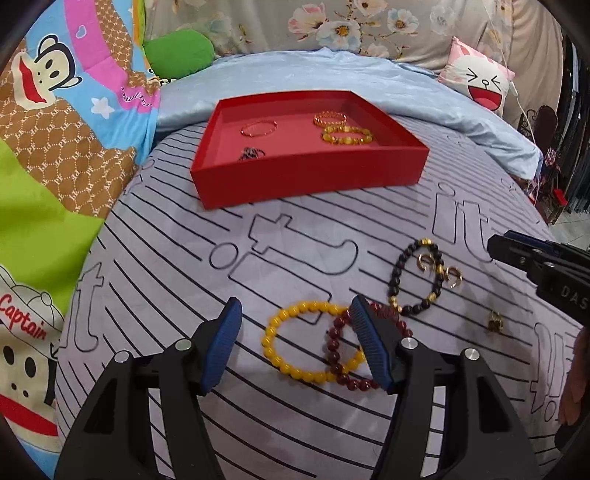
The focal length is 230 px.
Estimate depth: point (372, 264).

172 millimetres from the camera.

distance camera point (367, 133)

About 309 millimetres from the camera.

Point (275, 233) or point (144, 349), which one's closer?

Point (144, 349), by the look of it.

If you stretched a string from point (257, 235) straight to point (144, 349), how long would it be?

Around 134 millimetres, point to point.

